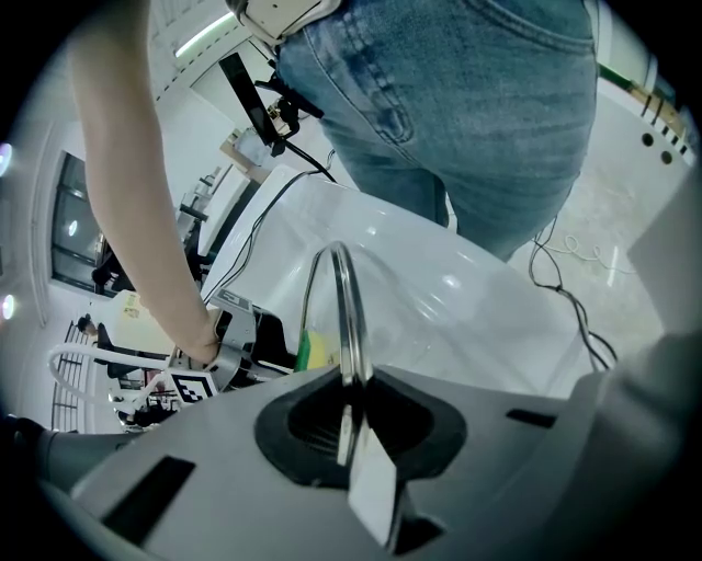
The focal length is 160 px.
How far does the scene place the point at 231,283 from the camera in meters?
0.34

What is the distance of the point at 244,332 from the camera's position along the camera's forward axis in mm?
159

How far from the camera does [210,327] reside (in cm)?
15.0

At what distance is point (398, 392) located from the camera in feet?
0.21

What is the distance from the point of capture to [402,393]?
0.06 meters

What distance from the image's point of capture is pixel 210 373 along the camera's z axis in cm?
13.3

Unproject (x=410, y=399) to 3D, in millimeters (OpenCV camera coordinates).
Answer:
(24, 49, 58)

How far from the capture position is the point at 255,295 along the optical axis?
1.133 feet

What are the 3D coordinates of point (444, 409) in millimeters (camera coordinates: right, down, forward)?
(35, 49, 49)

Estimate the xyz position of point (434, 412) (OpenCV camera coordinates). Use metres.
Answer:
(0.030, 0.049, 0.048)

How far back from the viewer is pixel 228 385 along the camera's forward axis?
0.14 m

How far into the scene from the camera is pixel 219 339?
0.501 feet
